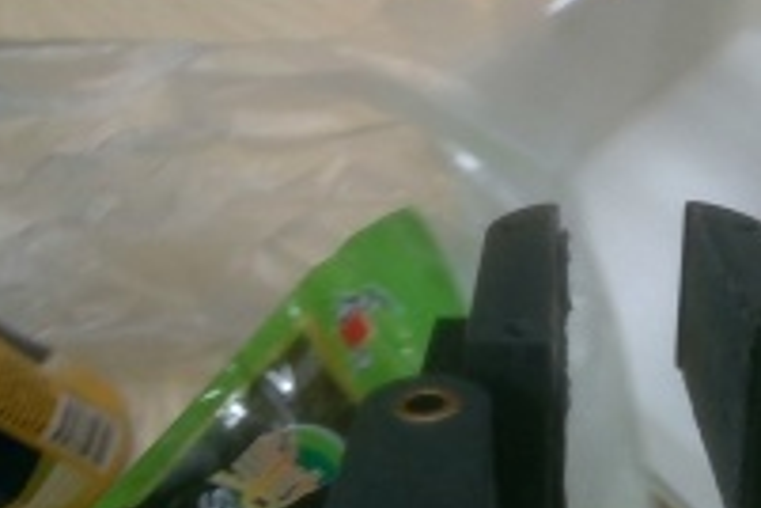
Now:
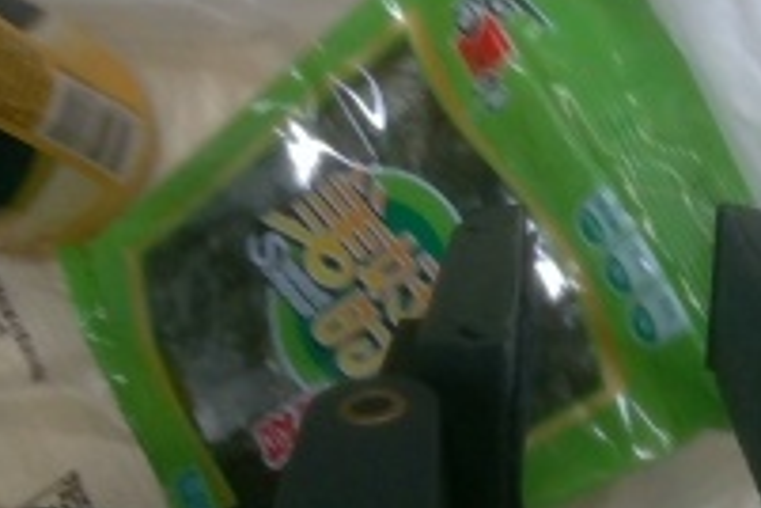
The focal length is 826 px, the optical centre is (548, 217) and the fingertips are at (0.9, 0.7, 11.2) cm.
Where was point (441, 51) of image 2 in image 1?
[328, 338]
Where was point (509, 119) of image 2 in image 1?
[374, 375]
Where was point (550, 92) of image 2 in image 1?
[399, 353]
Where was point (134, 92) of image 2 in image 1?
[115, 402]
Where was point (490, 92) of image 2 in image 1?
[361, 360]
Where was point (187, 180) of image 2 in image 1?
[153, 460]
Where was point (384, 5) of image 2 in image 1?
[290, 312]
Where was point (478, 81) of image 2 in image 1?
[354, 354]
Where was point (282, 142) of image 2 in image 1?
[224, 418]
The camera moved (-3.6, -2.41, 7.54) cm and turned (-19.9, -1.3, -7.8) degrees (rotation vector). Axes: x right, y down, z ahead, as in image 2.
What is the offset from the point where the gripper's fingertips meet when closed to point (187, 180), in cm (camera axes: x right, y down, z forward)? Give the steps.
Same point in image 1: (153, 460)
Lens distortion: small
Corrected for the turn = (153, 460) rotated by (19.9, 1.3, 7.8) degrees = (178, 114)
Disparity in y = 114 - 180 = -66 px
Pixels from centre = 114 - 217 = -103 px
Depth = (focal length · move down - pixels from centre · move ahead) / disparity = (826 · (-2.41) - (-103) · 7.54) / (-66) = (-1990.66 - (-776.62)) / (-66) = -1214.04 / (-66) = 18.4 cm
Right of the camera = (x - centre x) · depth / focal length = (187 - 548) · 18.4 / 826 = -8.0 cm
Down from the camera = (y - centre y) · depth / focal length = (180 - 217) · 18.4 / 826 = -0.8 cm
From the fingertips = (right, down, depth) - fingertips = (-8.0, -0.8, 18.4) - (0.9, 0.7, 11.2) = (-8.9, -1.5, 7.2) cm
If I closed now, would that point be between the fingertips? no
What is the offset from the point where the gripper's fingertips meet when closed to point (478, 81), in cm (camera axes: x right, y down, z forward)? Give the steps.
Same point in image 1: (354, 354)
Lens distortion: small
Corrected for the turn = (354, 354) rotated by (19.9, 1.3, 7.8) degrees = (375, 38)
Disparity in x = 375 - 478 = -103 px
Pixels from centre = 375 - 548 = -173 px
Depth = (focal length · move right - pixels from centre · move ahead) / disparity = (826 · (-3.6) - (-173) · 7.54) / (-103) = (-2973.6 - (-1304.42)) / (-103) = -1669.18 / (-103) = 16.2 cm
Right of the camera = (x - centre x) · depth / focal length = (478 - 548) · 16.2 / 826 = -1.4 cm
Down from the camera = (y - centre y) · depth / focal length = (81 - 217) · 16.2 / 826 = -2.7 cm
From the fingertips = (right, down, depth) - fingertips = (-1.4, -2.7, 16.2) - (0.9, 0.7, 11.2) = (-2.3, -3.4, 5.0) cm
If I closed now, would that point be between the fingertips? no
